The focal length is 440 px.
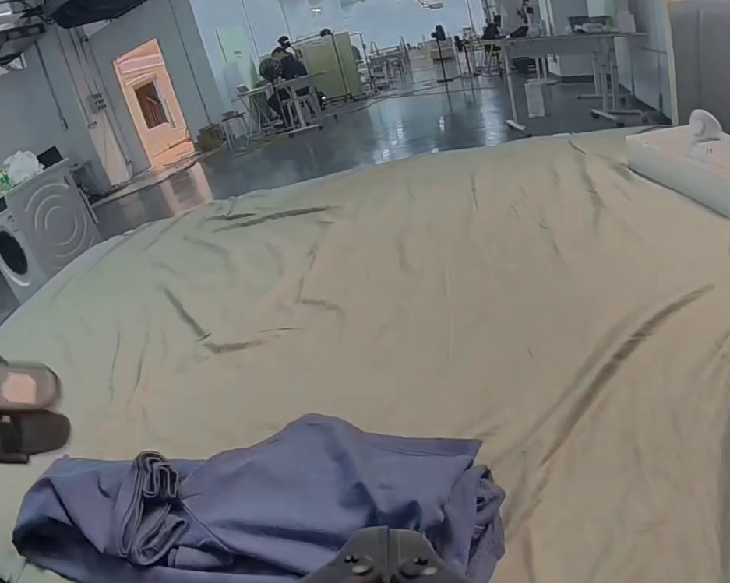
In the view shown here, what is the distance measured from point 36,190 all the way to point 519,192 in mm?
2880

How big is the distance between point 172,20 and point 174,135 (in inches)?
79.56

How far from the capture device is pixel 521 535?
9.91 inches

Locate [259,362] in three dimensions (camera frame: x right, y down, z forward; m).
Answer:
(-0.123, 0.081, 0.504)

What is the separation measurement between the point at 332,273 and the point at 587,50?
10.984ft

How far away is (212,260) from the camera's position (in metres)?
0.850

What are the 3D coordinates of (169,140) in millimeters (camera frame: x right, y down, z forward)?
(-3434, -2735, 7167)

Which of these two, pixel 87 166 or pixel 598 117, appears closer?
pixel 598 117

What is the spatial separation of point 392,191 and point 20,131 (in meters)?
8.135

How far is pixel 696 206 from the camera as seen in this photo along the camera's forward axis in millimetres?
577

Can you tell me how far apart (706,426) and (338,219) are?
0.706 m

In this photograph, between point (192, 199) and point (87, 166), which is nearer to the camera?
point (192, 199)

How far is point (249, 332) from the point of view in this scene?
56.6cm

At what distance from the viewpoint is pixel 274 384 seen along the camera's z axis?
1.512 feet

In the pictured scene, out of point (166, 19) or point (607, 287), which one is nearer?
point (607, 287)

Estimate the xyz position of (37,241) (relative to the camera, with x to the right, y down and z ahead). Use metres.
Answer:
(-2.063, -0.377, 2.321)

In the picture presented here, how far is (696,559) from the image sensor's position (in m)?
0.192

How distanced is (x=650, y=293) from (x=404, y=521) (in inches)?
15.23

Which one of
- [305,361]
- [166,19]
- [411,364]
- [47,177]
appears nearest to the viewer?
[411,364]

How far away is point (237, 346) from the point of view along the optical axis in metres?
0.544

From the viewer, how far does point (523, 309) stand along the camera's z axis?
1.533 feet

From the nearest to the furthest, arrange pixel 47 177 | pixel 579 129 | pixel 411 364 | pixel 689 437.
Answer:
pixel 689 437, pixel 411 364, pixel 47 177, pixel 579 129

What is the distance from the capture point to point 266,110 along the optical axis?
6.376m
